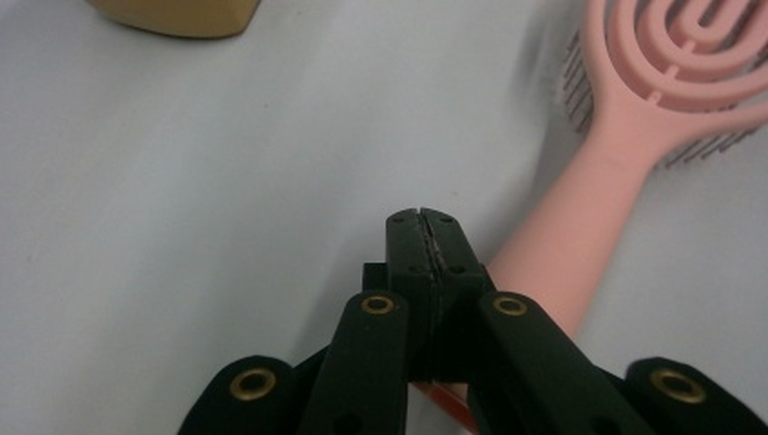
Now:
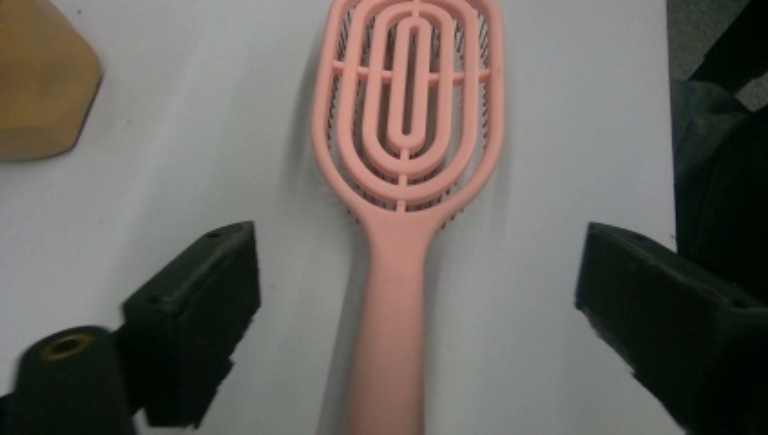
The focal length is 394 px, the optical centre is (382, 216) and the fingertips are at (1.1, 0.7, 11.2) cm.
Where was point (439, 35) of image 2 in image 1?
out of view
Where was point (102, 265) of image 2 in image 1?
[264, 149]
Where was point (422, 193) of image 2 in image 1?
[689, 93]
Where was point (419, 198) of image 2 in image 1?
[681, 97]
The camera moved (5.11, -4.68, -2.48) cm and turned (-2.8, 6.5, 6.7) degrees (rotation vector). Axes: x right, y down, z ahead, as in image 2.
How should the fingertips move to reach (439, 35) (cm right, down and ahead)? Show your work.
Match in image 1: out of view, so can't triangulate
Estimated depth ≈ 16.1 cm
Right of the camera = (x - centre x) × depth / focal length = (439 - 382) × 16.1 / 394 = 2.3 cm
Down from the camera = (y - centre y) × depth / focal length = (35 - 216) × 16.1 / 394 = -7.4 cm
From the fingertips = (right, down, depth) - fingertips = (2.3, -7.4, 16.1) - (1.1, 0.7, 11.2) = (1.2, -8.1, 4.9) cm
Would closing now pinch that exact spot? no
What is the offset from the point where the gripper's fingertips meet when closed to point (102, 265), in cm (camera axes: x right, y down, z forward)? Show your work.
Match in image 1: (264, 149)
Lens distortion: small
Without the rotation = (264, 149) rotated by (2.8, -6.5, -6.7) degrees = (203, 143)
Parallax in y = 143 - 265 = -122 px
Pixels from centre = 143 - 216 = -73 px
Depth = (focal length × move down - pixels from centre × move ahead) / parallax = (394 × (-4.68) - (-73) × (-2.48)) / (-122) = (-1843.92 - 181.04) / (-122) = -2024.96 / (-122) = 16.6 cm
Right of the camera = (x - centre x) × depth / focal length = (102 - 382) × 16.6 / 394 = -11.8 cm
Down from the camera = (y - centre y) × depth / focal length = (265 - 216) × 16.6 / 394 = 2.1 cm
From the fingertips = (right, down, depth) - fingertips = (-11.8, 2.1, 16.6) - (1.1, 0.7, 11.2) = (-12.9, 1.4, 5.4) cm
Would closing now pinch that exact spot? no
